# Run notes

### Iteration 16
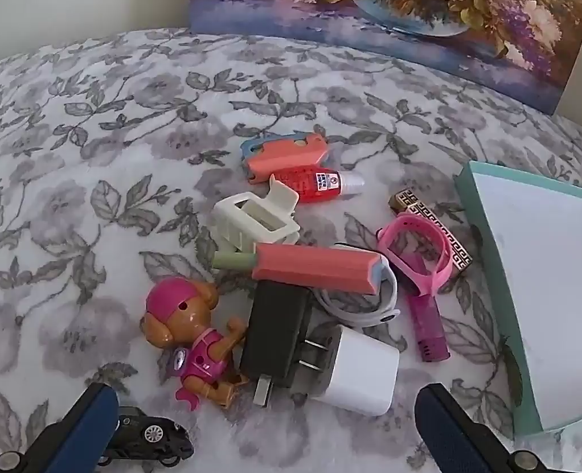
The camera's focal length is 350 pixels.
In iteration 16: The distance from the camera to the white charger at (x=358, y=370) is 0.174 m.
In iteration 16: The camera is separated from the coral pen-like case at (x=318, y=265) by 0.179 m.

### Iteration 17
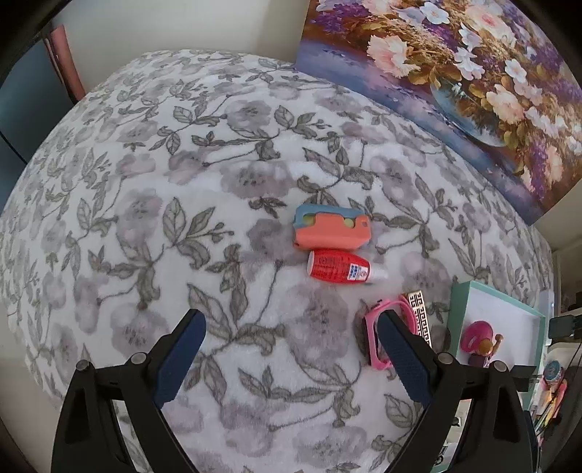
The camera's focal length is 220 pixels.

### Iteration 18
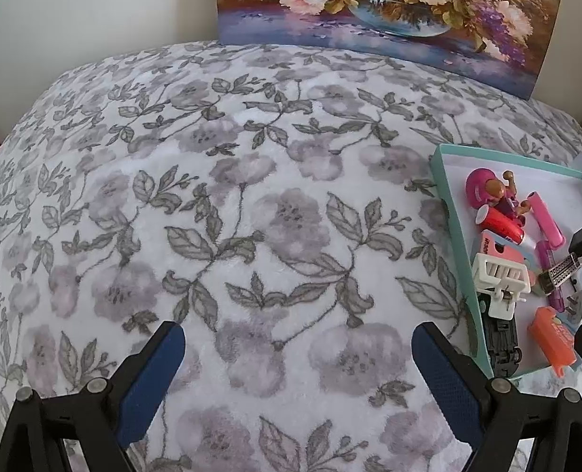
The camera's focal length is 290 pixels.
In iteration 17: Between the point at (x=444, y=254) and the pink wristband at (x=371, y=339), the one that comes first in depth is the pink wristband at (x=371, y=339).
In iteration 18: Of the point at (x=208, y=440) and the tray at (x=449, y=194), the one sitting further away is the tray at (x=449, y=194).
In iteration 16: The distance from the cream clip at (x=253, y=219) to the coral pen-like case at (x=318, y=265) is 0.065 m.
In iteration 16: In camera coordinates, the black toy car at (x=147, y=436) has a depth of 0.142 m.
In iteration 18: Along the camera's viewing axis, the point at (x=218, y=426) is 0.176 m out.
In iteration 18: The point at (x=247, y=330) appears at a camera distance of 0.212 m.
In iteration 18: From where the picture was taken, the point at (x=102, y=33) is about 0.461 m away.
